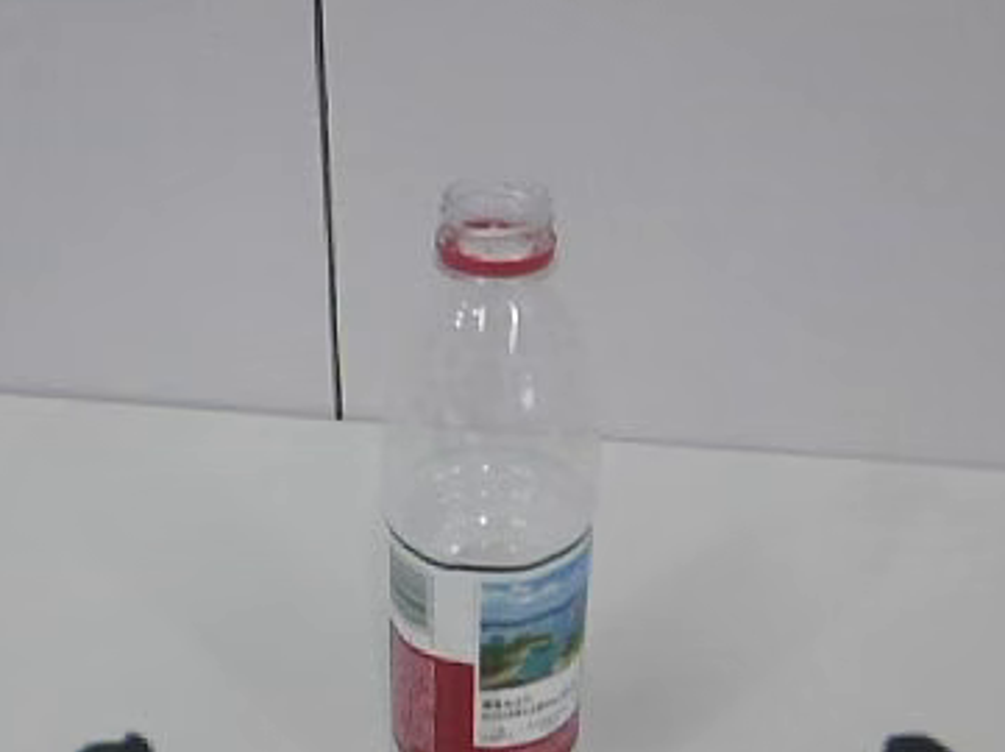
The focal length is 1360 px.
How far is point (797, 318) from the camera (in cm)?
62.6
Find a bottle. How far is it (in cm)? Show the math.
Location: (488, 499)
Edge pixels: (385, 513), (591, 513)
Apparent size = 591 - 385 = 206 px
Physical size ≈ 5.9 cm
Depth = focal length × physical size / apparent size = 1360 × 5.9 / 206 = 39.0 cm
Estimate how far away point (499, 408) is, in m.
0.365
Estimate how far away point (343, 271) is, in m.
0.637
